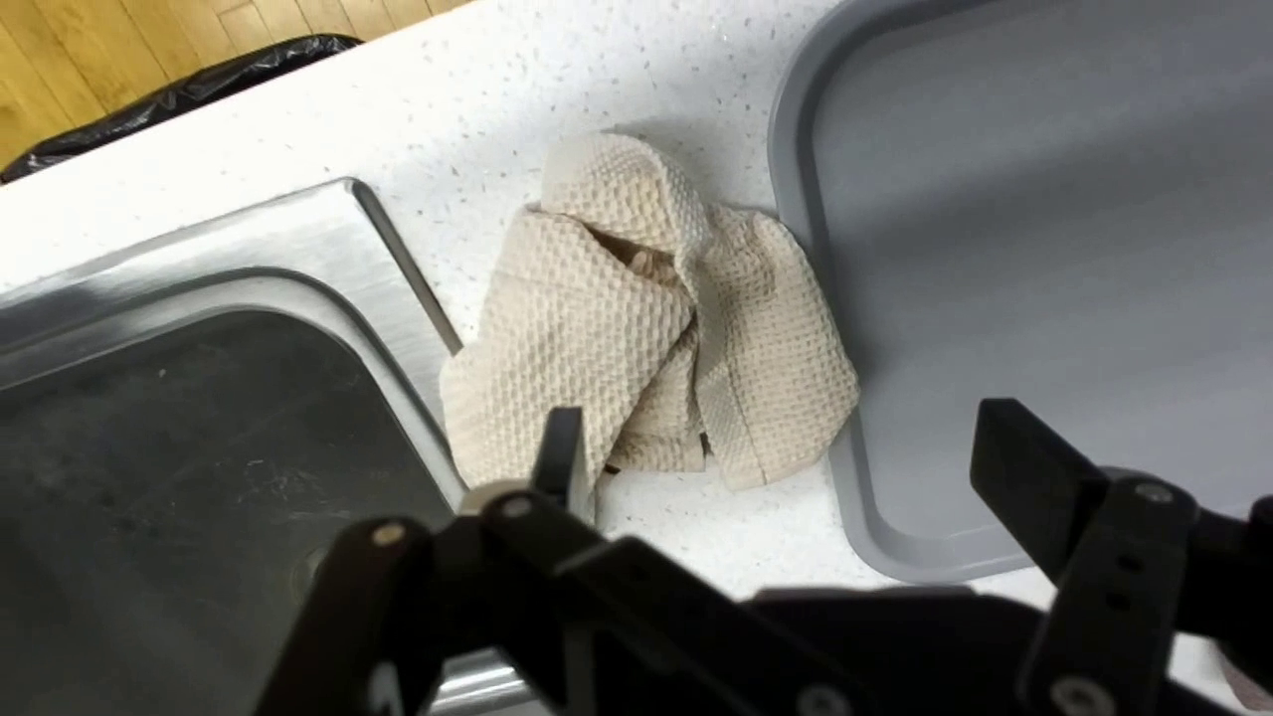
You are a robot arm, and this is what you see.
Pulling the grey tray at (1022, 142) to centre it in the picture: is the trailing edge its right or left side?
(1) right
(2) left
(1) right
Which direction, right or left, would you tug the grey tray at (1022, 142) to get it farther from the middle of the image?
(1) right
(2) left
(1) right
